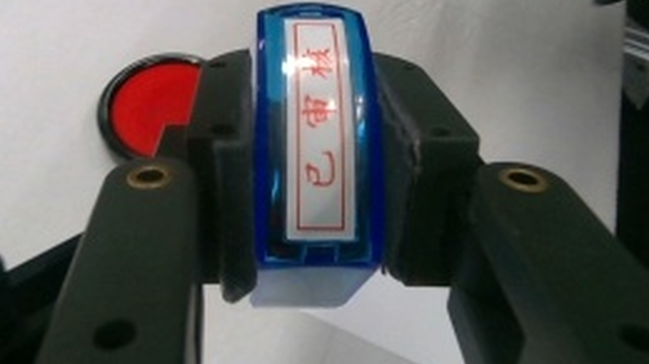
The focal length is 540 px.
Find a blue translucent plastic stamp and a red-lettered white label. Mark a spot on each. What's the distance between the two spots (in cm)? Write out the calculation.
Blue translucent plastic stamp: pixel (318, 170), depth: about 9.5 cm
Red-lettered white label: pixel (318, 103), depth: about 9.9 cm
Gap across the image: about 1.2 cm
Depth gap = 9.9 - 9.5 = 0.4 cm
Distance = sqrt(gap across the image^2 + depth gap^2) = sqrt(1.2^2 + 0.4^2) = 1.3 cm
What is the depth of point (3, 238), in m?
0.225
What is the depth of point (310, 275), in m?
0.100
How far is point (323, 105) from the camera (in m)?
0.099
